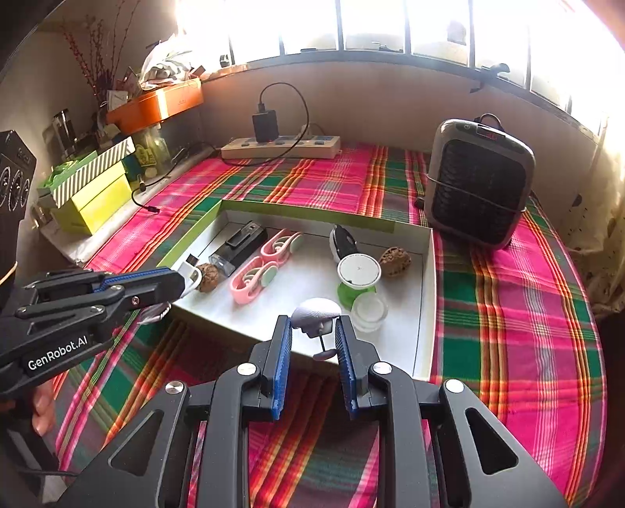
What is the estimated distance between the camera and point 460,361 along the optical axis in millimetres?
152

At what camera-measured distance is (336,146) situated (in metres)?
0.43

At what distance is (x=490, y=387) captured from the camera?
0.428ft

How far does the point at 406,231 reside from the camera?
0.22 meters

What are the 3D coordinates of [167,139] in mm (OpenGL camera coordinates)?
(-352, 303, -459)

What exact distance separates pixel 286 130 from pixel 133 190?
1.316 feet

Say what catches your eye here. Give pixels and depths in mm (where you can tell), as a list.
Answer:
- grey heater [479,184]: 189 mm
- orange box [156,104]: 359 mm
- stem [124,40]

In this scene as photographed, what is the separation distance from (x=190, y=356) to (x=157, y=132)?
52.7 cm

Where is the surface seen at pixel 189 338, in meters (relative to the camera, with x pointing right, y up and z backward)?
(-0.107, -0.067, -0.186)

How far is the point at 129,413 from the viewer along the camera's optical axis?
131mm

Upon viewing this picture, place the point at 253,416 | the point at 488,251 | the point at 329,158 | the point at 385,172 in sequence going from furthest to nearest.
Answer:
the point at 329,158 > the point at 385,172 > the point at 488,251 > the point at 253,416

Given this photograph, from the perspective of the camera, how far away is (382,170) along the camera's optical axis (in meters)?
0.38

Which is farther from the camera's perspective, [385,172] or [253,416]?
[385,172]

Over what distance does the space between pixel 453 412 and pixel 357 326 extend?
12.6 cm

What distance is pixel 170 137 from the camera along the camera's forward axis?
46.7cm

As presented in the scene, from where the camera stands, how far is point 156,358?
17.1 cm

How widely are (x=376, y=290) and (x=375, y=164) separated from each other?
284 millimetres

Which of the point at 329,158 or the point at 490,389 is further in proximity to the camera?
the point at 329,158
